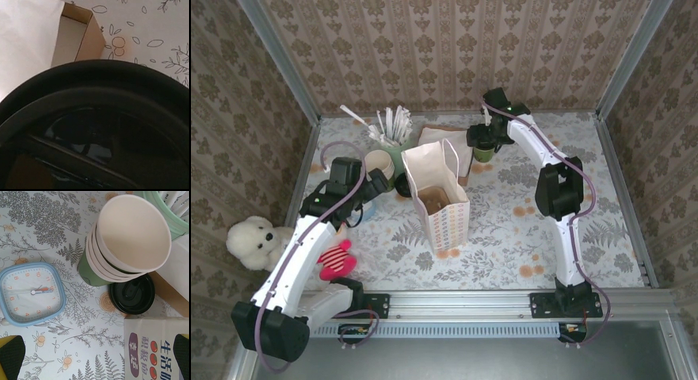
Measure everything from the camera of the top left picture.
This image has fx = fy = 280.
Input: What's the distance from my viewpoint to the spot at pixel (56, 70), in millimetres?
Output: about 87 mm
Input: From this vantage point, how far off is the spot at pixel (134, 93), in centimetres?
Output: about 7.6 cm
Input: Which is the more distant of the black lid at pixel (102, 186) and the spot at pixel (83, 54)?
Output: the spot at pixel (83, 54)
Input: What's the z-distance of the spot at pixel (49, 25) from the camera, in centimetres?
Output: about 14.0 cm
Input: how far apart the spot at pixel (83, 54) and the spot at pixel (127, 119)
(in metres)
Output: about 0.085 m
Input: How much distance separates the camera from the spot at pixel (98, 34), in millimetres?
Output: about 169 mm
